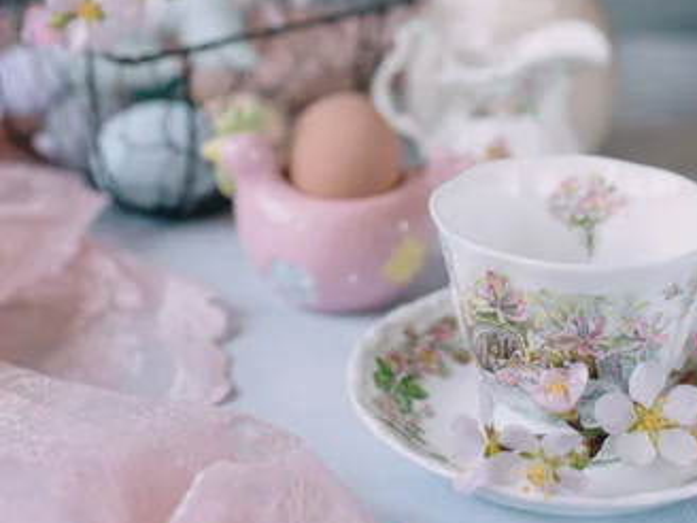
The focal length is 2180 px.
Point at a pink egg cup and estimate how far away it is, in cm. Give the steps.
Pixel: (330, 232)
Edge pixels: (234, 207), (426, 256)
Size in pixels = sqrt((426 - 234)^2 + (256 - 207)^2) = 198 px
True size ≈ 7.3 cm
Distance from the camera = focal length * true size / size in pixels = 2180 * 7.3 / 198 = 80.4 cm
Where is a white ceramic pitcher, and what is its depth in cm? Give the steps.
Pixel: (494, 90)
Edge pixels: (375, 103), (608, 58)
Size in pixels = sqrt((608 - 375)^2 + (103 - 58)^2) = 237 px
True size ≈ 9.7 cm
Distance from the camera = focal length * true size / size in pixels = 2180 * 9.7 / 237 = 89.2 cm
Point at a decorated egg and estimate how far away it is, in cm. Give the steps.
Pixel: (156, 158)
Edge pixels: (94, 147), (211, 169)
Size in pixels = sqrt((211 - 94)^2 + (169 - 147)^2) = 119 px
True size ≈ 4.8 cm
Distance from the camera = focal length * true size / size in pixels = 2180 * 4.8 / 119 = 87.9 cm
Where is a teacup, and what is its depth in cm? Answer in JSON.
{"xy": [585, 266], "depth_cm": 67.8}
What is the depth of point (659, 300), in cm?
68.7
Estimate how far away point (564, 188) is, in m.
0.759
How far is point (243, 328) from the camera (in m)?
0.806
